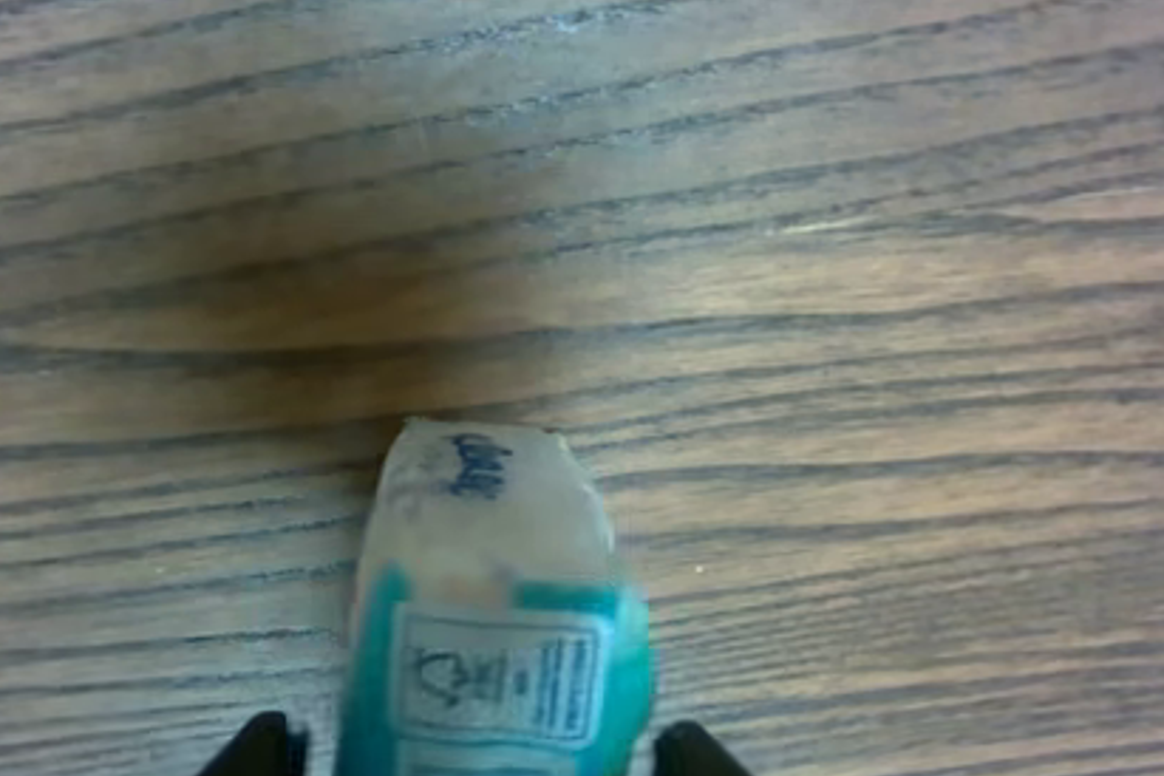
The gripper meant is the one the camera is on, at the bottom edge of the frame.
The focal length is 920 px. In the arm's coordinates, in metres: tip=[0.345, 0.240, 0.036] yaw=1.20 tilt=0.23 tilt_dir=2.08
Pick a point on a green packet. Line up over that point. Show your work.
Green packet: pixel (497, 700)
Where the gripper would land: (502, 766)
Offset right in the image ≈ -0.002 m
Offset up in the image ≈ 0.017 m
Image right, in the arm's axes = (cos(yaw), sin(yaw)) = (cos(1.20), sin(1.20)) = (0.362, 0.932)
Image up, in the arm's axes = (-sin(yaw), cos(yaw)) = (-0.932, 0.362)
Move = offset right · image right + offset up · image up = -0.002 · (0.362, 0.932) + 0.017 · (-0.932, 0.362) = (-0.017, 0.004) m
New position = tip + move = (0.345, 0.240) + (-0.017, 0.004) = (0.328, 0.244) m
Distance to move = √((-0.017)² + 0.004²) = 0.017 m
Lined up to begin with (within 0.02 m)? 0.017 < 0.02, so yes
